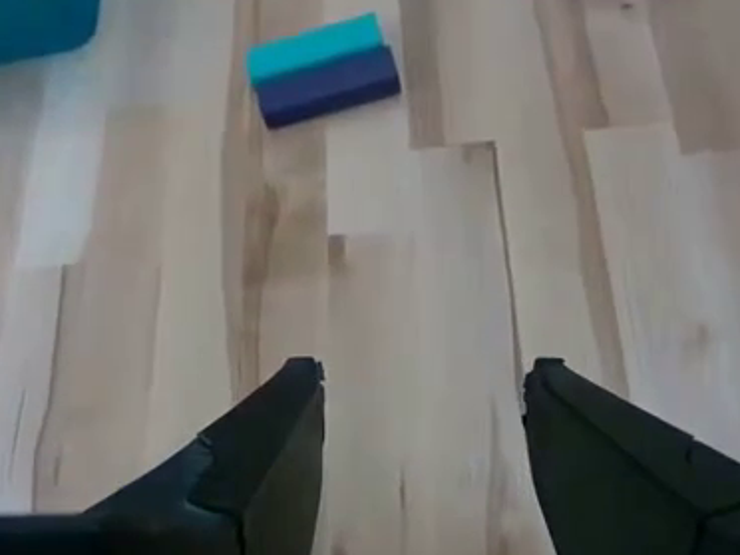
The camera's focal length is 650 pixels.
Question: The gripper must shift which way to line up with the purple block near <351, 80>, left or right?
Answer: left

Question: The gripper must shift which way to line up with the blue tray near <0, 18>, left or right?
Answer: left

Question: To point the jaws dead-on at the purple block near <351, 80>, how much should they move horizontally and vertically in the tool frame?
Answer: 2.0 cm left, 3.5 cm up

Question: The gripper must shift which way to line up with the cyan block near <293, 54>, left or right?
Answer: left

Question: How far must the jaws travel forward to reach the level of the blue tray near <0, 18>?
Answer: 29.6 cm

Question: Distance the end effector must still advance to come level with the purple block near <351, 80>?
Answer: 25.8 cm

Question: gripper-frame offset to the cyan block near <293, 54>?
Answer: 5.1 cm left, 4.8 cm up, 27.2 cm forward

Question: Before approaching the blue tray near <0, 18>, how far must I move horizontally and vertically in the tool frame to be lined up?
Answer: 22.2 cm left, 6.7 cm up

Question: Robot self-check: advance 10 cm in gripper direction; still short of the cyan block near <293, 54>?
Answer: yes

